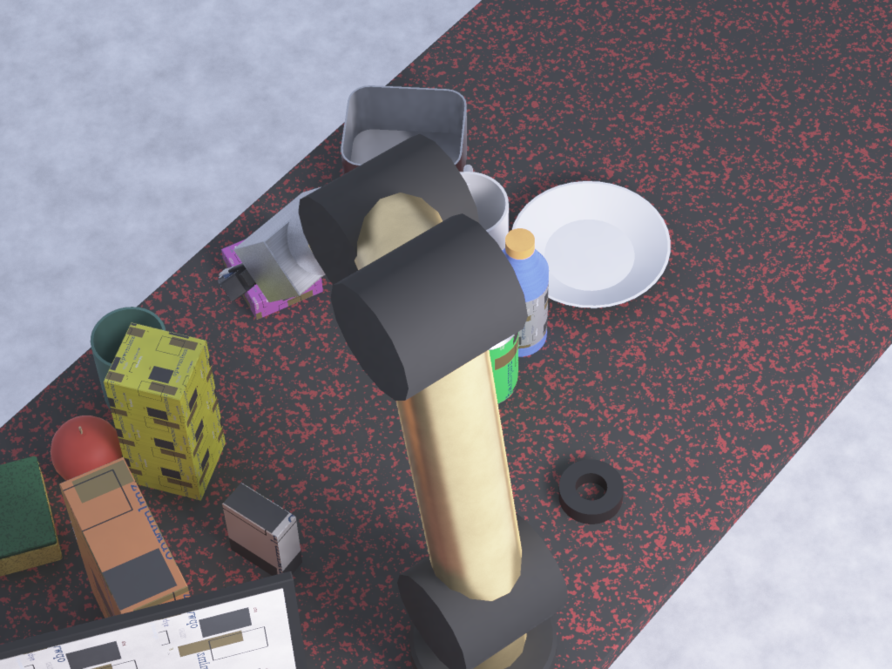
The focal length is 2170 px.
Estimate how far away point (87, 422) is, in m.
2.173
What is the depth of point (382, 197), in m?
1.814
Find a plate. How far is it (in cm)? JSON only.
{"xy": [597, 242], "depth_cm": 237.0}
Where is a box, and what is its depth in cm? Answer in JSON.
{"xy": [120, 542], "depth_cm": 193.3}
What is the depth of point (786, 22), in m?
2.561
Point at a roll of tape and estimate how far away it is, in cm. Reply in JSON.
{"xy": [591, 507], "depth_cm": 215.9}
